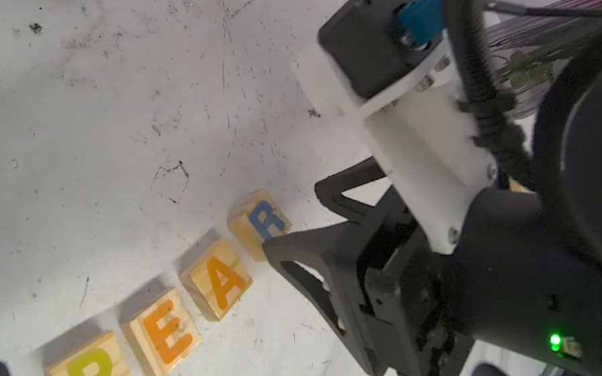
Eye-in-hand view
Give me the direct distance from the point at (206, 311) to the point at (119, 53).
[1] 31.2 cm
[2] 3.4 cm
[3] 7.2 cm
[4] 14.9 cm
[4] 14.9 cm
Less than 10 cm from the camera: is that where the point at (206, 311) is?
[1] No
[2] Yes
[1] No
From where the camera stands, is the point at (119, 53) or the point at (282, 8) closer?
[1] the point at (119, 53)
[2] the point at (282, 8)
[1] the point at (119, 53)
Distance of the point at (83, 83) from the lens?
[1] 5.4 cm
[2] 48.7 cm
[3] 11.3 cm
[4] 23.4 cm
[4] 23.4 cm
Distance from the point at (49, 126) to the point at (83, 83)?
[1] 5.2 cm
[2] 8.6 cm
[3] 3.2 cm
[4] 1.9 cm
[3] 3.2 cm
